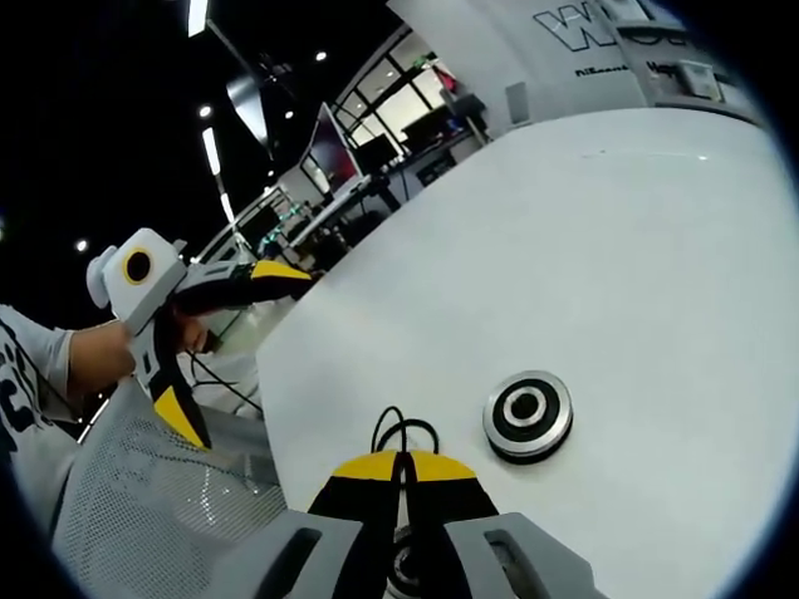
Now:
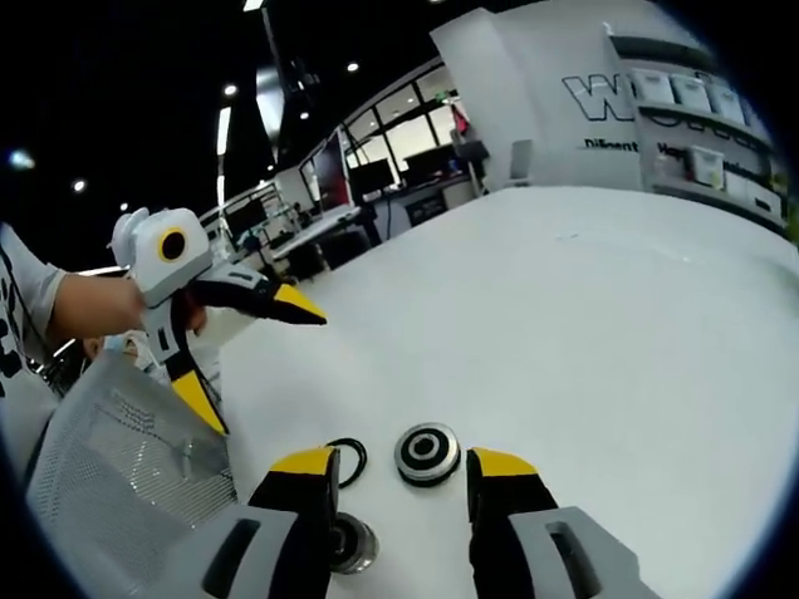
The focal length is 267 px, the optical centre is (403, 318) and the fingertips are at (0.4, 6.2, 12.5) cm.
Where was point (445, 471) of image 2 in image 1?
[558, 437]
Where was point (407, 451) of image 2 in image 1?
[502, 416]
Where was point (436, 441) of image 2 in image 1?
[541, 396]
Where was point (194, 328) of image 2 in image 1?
[192, 343]
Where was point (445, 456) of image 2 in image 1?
[556, 417]
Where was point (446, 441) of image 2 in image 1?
[554, 395]
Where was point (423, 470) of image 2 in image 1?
[528, 441]
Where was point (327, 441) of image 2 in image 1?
[386, 427]
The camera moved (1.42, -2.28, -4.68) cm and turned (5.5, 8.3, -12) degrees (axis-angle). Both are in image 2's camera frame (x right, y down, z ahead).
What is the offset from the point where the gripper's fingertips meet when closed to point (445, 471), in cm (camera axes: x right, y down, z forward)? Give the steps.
In image 1: (558, 437)
Lens distortion: too large to triangulate
Depth by eye ~ 13.8 cm
Right of the camera ~ 2.5 cm
Down from the camera ~ 9.1 cm
Offset = (right, down, depth) - fingertips = (2.5, 9.1, 13.8) - (0.4, 6.2, 12.5) = (2.1, 2.9, 1.3) cm
Would closing now pinch that exact spot? no
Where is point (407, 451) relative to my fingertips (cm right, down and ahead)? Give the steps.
In image 1: (502, 416)
Lens distortion: too large to triangulate
Depth by eye ~ 15.5 cm
Right of the camera ~ 0.3 cm
Down from the camera ~ 8.5 cm
Offset = (right, down, depth) - fingertips = (0.3, 8.5, 15.5) - (0.4, 6.2, 12.5) = (-0.1, 2.3, 3.0) cm
Would closing now pinch that exact spot? no
